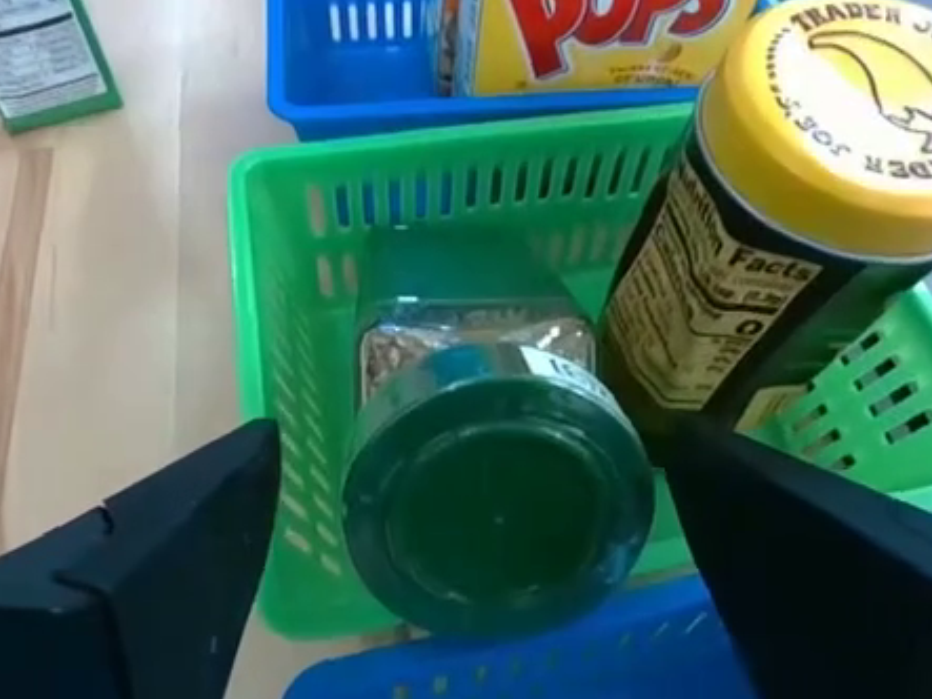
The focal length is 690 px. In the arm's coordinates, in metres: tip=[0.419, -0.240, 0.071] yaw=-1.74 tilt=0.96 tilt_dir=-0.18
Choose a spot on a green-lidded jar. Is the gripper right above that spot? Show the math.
Green-lidded jar: at (497, 478)
Where the gripper would land: (492, 453)
Error right in the image ≈ -0.001 m
Error up in the image ≈ -0.009 m
Image right, in the arm's axes = (cos(yaw), sin(yaw)) = (cos(-1.74), sin(-1.74)) = (-0.168, -0.986)
Image up, in the arm's axes = (-sin(yaw), cos(yaw)) = (0.986, -0.168)
Move = error right * image right + error up * image up = -0.001 * (-0.168, -0.986) + (-0.009) * (0.986, -0.168) = (-0.009, 0.002) m
New position = tip + move = (0.419, -0.240) + (-0.009, 0.002) = (0.410, -0.238) m
Length of the move = sqrt((-0.009)^2 + 0.002^2) = 0.009 m
Lined up (within 0.02 m)? 0.009 < 0.02, so yes
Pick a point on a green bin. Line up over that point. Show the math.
Green bin: at (251, 323)
Where the gripper would land: (492, 453)
Error right in the image ≈ -0.047 m
Error up in the image ≈ 0.036 m
Image right, in the arm's axes = (cos(yaw), sin(yaw)) = (cos(-1.74), sin(-1.74)) = (-0.168, -0.986)
Image up, in the arm's axes = (-sin(yaw), cos(yaw)) = (0.986, -0.168)
Move = error right * image right + error up * image up = -0.047 * (-0.168, -0.986) + 0.036 * (0.986, -0.168) = (0.043, 0.040) m
New position = tip + move = (0.419, -0.240) + (0.043, 0.040) = (0.462, -0.200) m
Length of the move = sqrt(0.043^2 + 0.040^2) = 0.059 m
Already lined up (within 0.02 m)? 0.059 >= 0.02, so no
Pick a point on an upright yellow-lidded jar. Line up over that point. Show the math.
Upright yellow-lidded jar: at (829, 194)
Where the gripper would land: (492, 453)
Error right in the image ≈ 0.047 m
Error up in the image ≈ 0.026 m
Image right, in the arm's axes = (cos(yaw), sin(yaw)) = (cos(-1.74), sin(-1.74)) = (-0.168, -0.986)
Image up, in the arm's axes = (-sin(yaw), cos(yaw)) = (0.986, -0.168)
Move = error right * image right + error up * image up = 0.047 * (-0.168, -0.986) + 0.026 * (0.986, -0.168) = (0.018, -0.051) m
New position = tip + move = (0.419, -0.240) + (0.018, -0.051) = (0.437, -0.291) m
Length of the move = sqrt(0.018^2 + (-0.051)^2) = 0.054 m
Already lined up (within 0.02 m)? 0.054 >= 0.02, so no
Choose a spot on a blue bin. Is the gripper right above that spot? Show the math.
Blue bin: at (325, 47)
Where the gripper would land: (492, 453)
Error right in the image ≈ -0.050 m
Error up in the image ≈ 0.195 m
Image right, in the arm's axes = (cos(yaw), sin(yaw)) = (cos(-1.74), sin(-1.74)) = (-0.168, -0.986)
Image up, in the arm's axes = (-sin(yaw), cos(yaw)) = (0.986, -0.168)
Move = error right * image right + error up * image up = -0.050 * (-0.168, -0.986) + 0.195 * (0.986, -0.168) = (0.201, 0.017) m
New position = tip + move = (0.419, -0.240) + (0.201, 0.017) = (0.620, -0.223) m
Length of the move = sqrt(0.201^2 + 0.017^2) = 0.202 m
Lined up (within 0.02 m)? 0.202 >= 0.02, so no
